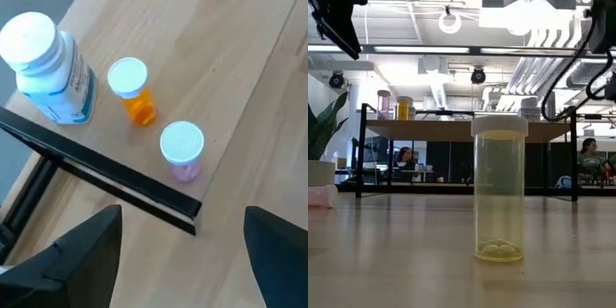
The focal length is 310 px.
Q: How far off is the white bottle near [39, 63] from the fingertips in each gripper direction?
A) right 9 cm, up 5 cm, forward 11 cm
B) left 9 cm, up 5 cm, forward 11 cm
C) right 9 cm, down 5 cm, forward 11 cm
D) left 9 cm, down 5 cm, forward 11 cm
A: B) left 9 cm, up 5 cm, forward 11 cm
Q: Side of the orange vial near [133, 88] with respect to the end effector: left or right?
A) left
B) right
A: A) left
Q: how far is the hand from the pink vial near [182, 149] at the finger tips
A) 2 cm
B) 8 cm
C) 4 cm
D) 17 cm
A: B) 8 cm
